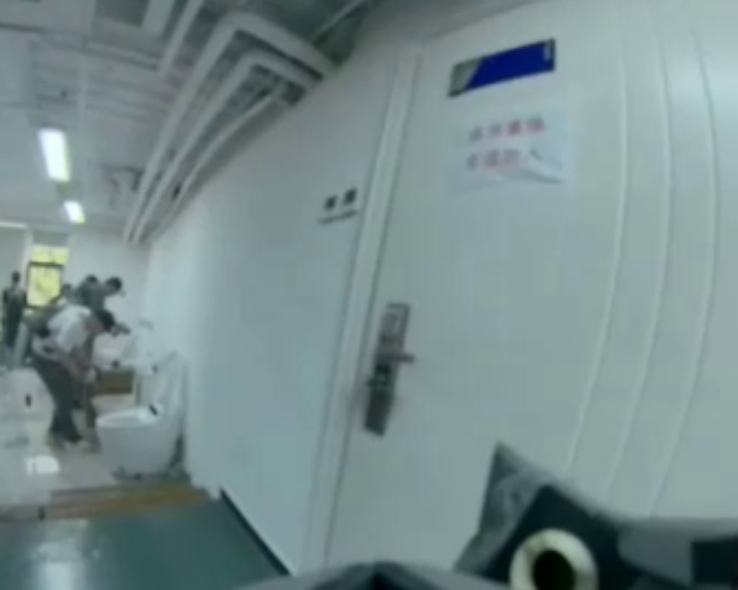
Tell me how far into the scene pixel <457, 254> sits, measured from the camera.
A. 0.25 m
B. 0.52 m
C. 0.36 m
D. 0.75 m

D. 0.75 m

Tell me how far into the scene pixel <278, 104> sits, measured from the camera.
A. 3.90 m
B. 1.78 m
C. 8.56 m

B. 1.78 m

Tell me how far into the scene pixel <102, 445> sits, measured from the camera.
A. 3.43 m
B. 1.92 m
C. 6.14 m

B. 1.92 m

